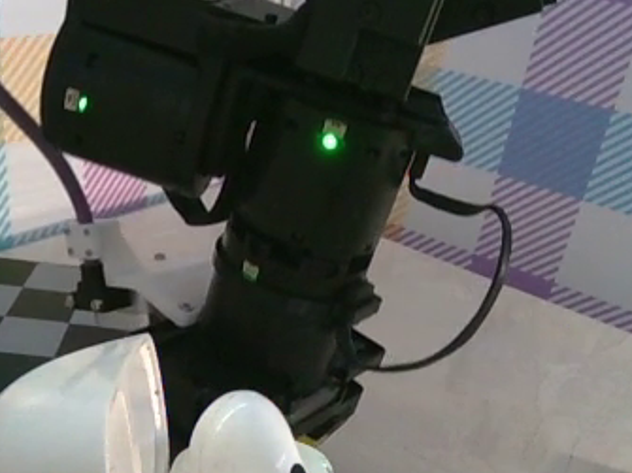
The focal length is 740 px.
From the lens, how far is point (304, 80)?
0.808 feet

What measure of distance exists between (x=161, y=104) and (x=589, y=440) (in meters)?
0.383

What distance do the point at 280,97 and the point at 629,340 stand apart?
50.3 cm

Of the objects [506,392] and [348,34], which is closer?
[348,34]

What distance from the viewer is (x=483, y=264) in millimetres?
809

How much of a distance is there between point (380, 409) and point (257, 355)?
0.234 meters

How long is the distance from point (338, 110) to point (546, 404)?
364mm

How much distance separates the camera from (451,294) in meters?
0.673

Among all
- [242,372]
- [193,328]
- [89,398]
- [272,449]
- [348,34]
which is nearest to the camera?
[89,398]

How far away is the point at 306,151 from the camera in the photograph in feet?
0.804

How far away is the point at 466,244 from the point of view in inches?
32.11

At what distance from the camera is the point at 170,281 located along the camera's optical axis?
32.6 cm

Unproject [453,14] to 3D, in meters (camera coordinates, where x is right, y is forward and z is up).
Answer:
(0.038, 0.218, 0.062)

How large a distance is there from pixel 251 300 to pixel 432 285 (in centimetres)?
43.6

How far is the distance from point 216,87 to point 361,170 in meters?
0.055

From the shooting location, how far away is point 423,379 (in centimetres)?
53.2

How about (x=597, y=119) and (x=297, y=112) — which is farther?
(x=597, y=119)

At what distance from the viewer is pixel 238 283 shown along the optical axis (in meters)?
0.270

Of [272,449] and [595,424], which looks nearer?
[272,449]

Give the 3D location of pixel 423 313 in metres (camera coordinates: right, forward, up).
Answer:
(0.089, 0.627, -0.066)

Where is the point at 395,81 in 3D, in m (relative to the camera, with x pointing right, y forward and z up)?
(0.022, 0.221, 0.044)

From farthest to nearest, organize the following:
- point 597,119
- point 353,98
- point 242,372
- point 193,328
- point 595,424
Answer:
point 597,119 > point 595,424 > point 193,328 > point 242,372 > point 353,98

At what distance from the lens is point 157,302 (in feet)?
1.036
